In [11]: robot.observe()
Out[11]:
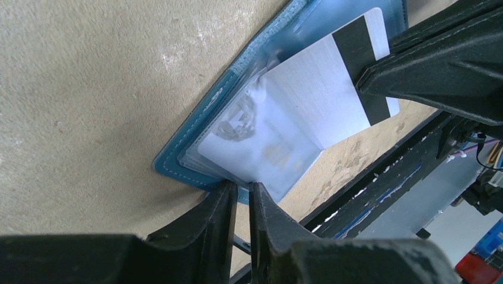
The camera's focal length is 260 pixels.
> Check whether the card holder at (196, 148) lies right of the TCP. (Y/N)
N.
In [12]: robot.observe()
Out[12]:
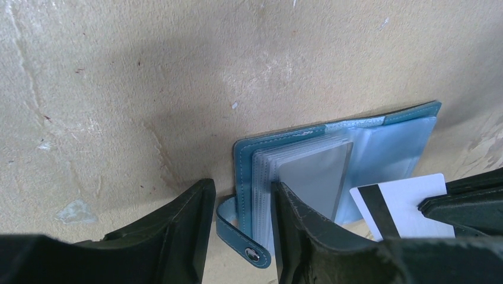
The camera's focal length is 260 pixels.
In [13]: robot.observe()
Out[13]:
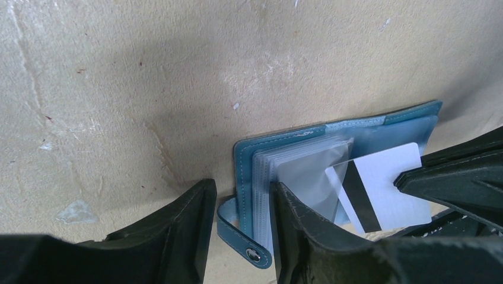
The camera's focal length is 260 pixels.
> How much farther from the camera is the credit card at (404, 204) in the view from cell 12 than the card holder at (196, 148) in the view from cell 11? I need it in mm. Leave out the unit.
52
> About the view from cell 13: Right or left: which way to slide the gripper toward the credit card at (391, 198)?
right
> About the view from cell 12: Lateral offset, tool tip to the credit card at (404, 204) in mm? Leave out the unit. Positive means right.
+108
